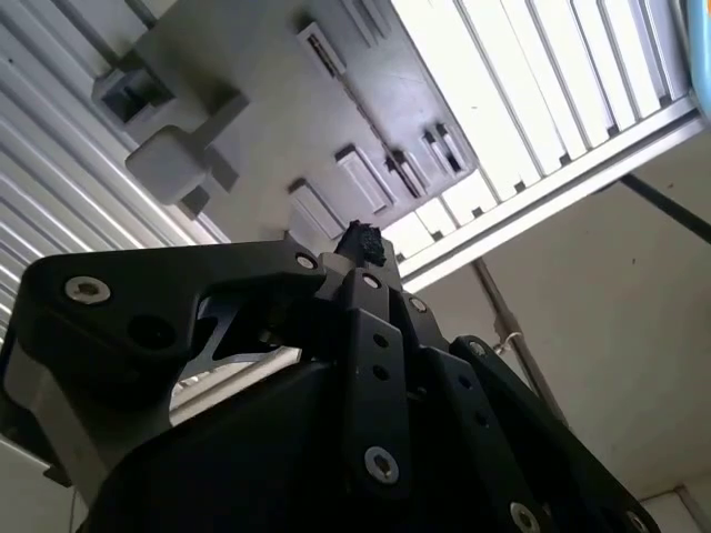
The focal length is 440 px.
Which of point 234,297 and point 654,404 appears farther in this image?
point 654,404

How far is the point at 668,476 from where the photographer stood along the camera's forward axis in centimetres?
198.1

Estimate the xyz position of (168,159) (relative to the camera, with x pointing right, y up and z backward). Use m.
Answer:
(-0.085, 0.049, -0.201)

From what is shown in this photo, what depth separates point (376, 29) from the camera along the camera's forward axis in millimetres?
293

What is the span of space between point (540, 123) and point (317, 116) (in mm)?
172

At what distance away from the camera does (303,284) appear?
4.13 inches

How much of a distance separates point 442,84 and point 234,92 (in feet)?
0.496

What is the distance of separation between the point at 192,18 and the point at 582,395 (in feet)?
5.995

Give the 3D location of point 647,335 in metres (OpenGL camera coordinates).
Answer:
(1.019, -0.245, -1.515)

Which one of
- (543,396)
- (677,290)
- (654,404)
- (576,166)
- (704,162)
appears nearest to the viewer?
(576,166)

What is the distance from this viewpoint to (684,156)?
1.184 metres

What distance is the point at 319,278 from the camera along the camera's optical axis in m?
0.108

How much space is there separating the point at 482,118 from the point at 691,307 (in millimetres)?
1531

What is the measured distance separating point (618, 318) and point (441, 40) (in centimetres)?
146.8

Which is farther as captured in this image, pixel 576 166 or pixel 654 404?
pixel 654 404

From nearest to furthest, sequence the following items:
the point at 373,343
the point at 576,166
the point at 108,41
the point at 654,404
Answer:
the point at 373,343 < the point at 108,41 < the point at 576,166 < the point at 654,404

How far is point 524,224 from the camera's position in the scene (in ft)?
1.249

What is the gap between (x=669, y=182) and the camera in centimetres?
122.2

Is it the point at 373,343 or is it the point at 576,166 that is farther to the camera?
the point at 576,166

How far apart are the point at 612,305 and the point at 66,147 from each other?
61.31 inches

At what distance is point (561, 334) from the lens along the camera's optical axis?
59.20 inches

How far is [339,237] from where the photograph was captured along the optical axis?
1.233 feet

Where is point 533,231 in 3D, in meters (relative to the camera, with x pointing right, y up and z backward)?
(0.526, 0.100, -1.283)
